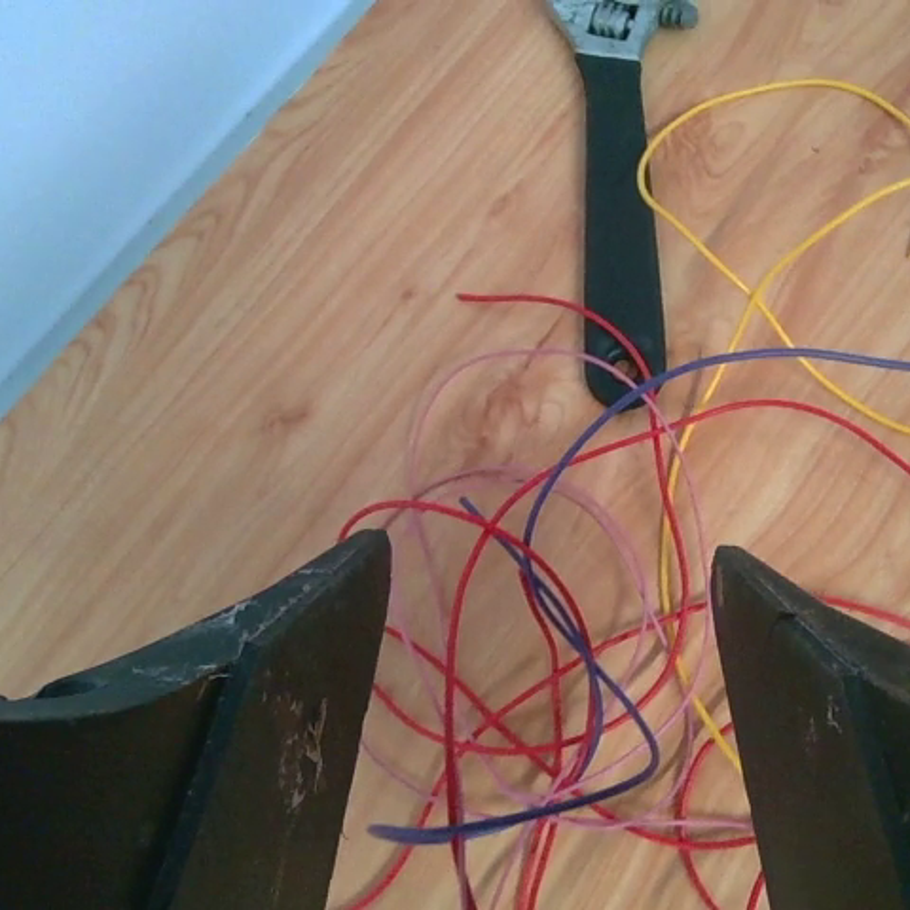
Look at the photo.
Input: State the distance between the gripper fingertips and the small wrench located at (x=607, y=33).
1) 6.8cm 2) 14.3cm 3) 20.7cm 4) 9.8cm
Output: 3
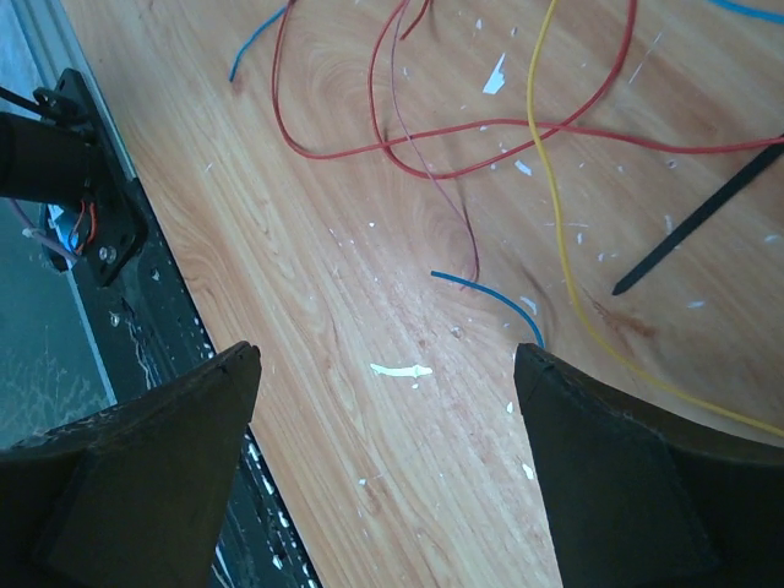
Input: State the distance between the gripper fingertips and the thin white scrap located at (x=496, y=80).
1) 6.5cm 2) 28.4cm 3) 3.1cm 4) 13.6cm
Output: 4
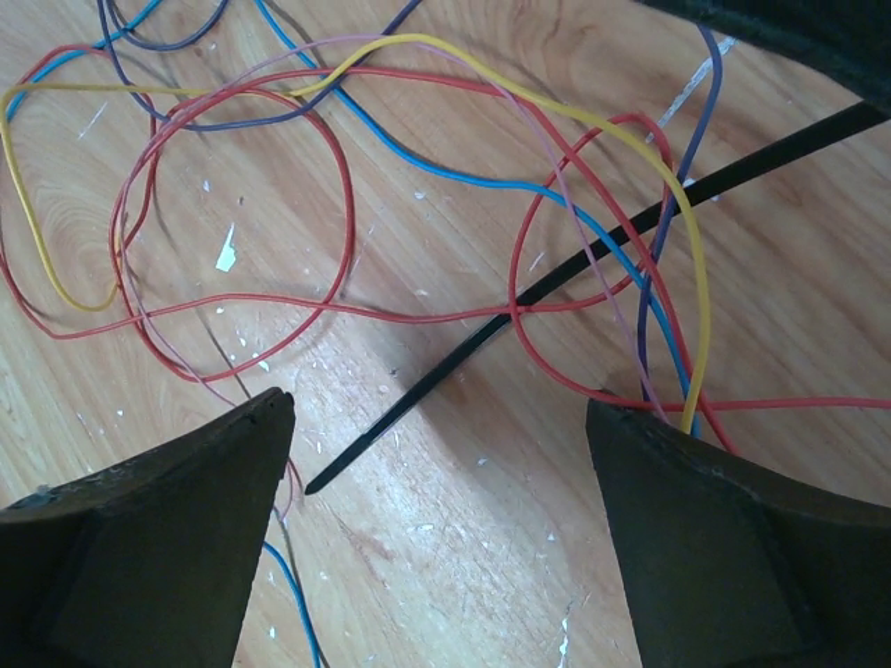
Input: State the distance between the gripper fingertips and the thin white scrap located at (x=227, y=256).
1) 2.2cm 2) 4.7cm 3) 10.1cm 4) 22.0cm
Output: 3
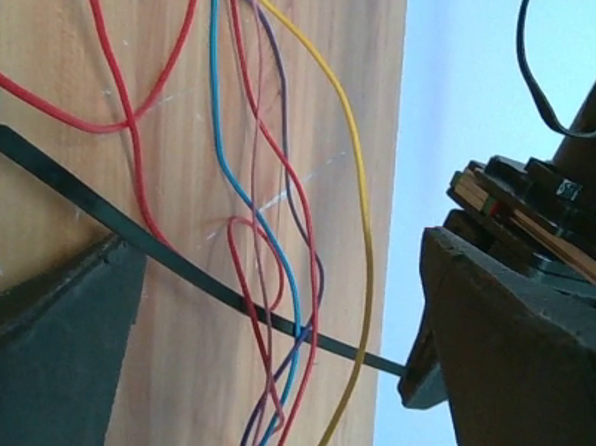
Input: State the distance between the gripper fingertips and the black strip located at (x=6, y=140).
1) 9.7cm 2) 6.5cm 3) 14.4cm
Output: 2
